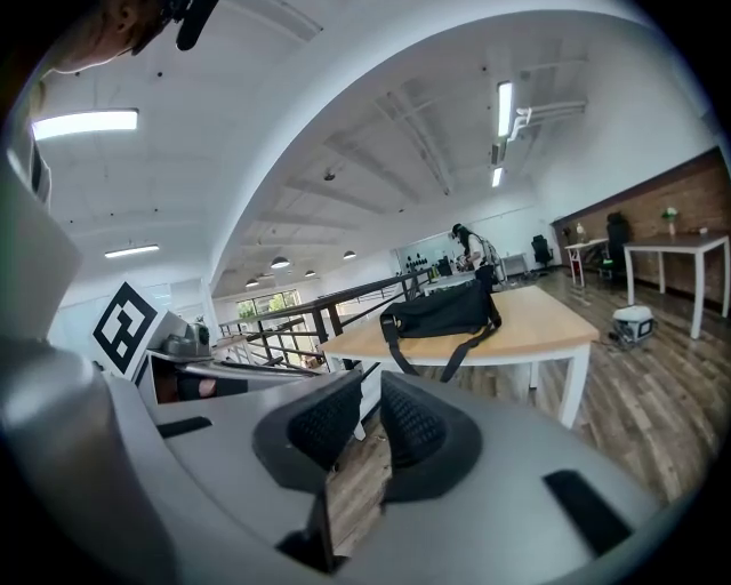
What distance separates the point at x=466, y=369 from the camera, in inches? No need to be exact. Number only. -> 55
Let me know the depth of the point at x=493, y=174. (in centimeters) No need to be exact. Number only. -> 327
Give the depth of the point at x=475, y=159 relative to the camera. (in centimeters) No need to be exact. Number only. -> 345
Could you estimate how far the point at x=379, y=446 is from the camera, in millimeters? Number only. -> 873
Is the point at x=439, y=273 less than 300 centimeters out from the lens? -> No
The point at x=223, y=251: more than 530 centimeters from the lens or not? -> No
